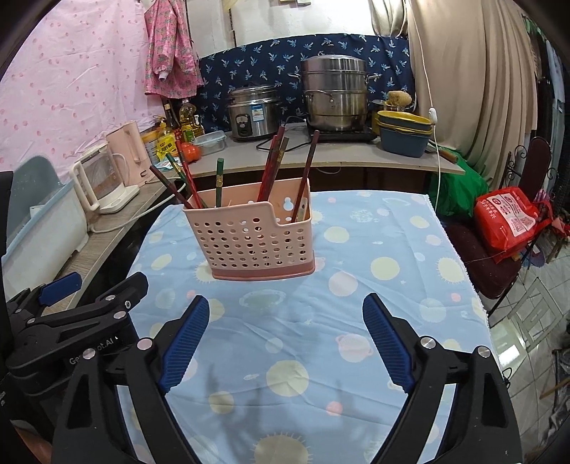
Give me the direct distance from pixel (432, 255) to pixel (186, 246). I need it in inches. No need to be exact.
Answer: 20 in
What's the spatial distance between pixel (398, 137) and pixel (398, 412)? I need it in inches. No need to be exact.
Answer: 31 in
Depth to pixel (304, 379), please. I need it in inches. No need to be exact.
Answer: 9 in
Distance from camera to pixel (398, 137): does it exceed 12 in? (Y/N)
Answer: Y
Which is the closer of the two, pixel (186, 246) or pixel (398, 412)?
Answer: pixel (398, 412)
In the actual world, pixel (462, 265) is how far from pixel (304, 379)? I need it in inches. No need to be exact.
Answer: 14 in
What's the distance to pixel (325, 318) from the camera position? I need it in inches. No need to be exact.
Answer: 12 in
